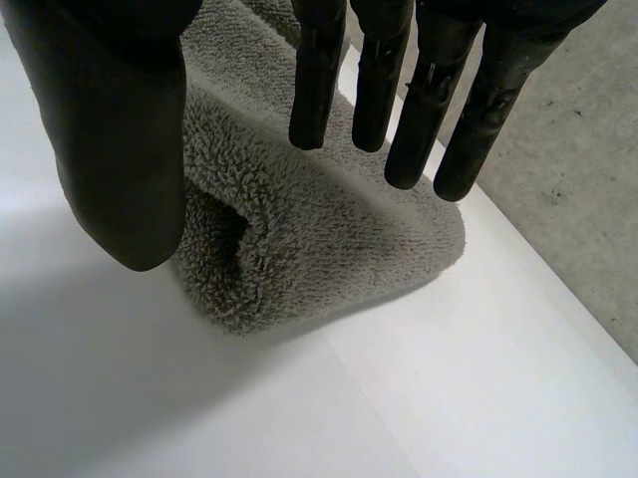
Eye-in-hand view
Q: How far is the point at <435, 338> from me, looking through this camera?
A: About 358 mm.
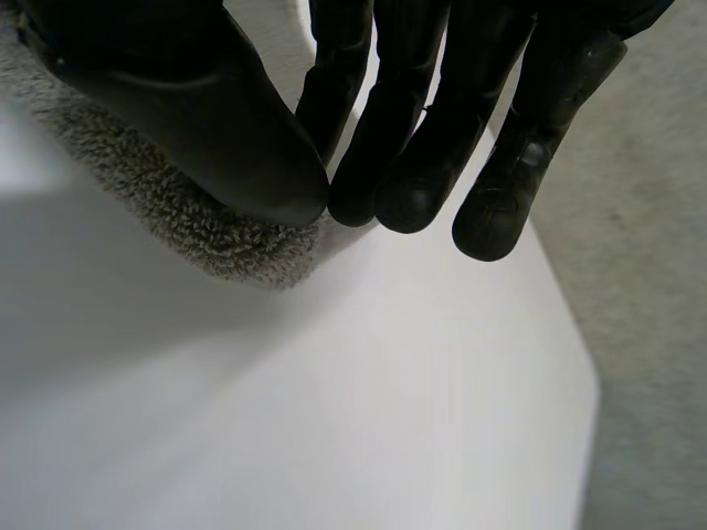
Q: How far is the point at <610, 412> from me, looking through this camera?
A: About 676 mm.
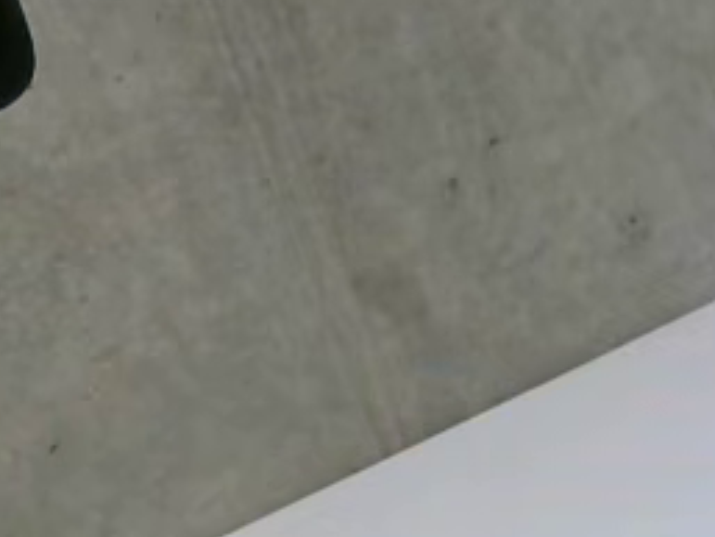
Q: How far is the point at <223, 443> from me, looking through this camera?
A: About 720 mm.
